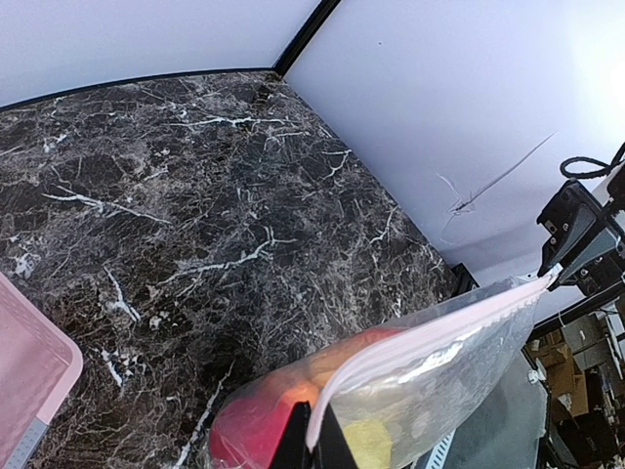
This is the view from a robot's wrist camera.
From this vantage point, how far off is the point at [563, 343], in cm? 241.5 centimetres
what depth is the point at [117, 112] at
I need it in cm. 43.8 centimetres
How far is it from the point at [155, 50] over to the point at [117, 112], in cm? 15.9 centimetres
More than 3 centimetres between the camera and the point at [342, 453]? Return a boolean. True
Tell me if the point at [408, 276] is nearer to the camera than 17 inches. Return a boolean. False
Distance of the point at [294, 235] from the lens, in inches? 20.5 inches
